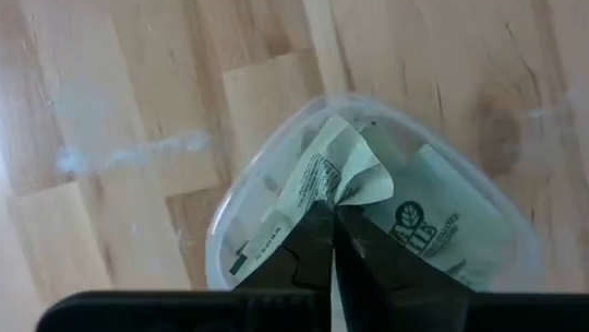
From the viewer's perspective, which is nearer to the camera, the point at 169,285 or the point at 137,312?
the point at 137,312

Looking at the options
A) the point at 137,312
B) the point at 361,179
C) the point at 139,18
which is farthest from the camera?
the point at 139,18

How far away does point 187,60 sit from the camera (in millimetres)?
162

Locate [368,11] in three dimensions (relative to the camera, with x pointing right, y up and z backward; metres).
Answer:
(0.031, 0.065, -0.147)

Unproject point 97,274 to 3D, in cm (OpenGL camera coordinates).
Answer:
(-10.2, -5.6, -18.6)

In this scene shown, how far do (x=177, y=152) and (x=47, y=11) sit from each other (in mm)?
92

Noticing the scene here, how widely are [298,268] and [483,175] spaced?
0.114m

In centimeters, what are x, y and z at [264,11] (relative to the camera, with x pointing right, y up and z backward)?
(-1.3, 6.8, -15.4)

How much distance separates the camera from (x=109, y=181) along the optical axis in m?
0.177

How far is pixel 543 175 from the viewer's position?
0.144m

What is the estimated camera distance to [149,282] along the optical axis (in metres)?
0.182

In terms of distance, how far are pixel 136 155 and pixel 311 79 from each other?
0.302ft

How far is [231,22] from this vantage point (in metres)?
0.157

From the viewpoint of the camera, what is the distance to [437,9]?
0.142 meters

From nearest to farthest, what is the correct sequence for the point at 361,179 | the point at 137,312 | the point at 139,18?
the point at 137,312 → the point at 361,179 → the point at 139,18

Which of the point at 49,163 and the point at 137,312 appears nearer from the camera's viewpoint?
the point at 137,312

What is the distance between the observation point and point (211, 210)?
0.560 ft

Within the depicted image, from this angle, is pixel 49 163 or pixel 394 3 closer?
pixel 394 3

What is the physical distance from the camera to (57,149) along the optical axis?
0.180 metres

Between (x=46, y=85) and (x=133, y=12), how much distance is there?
59 millimetres

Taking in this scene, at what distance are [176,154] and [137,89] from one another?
3.6cm

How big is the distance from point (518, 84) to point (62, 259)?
9.21 inches

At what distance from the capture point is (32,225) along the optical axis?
0.618 feet
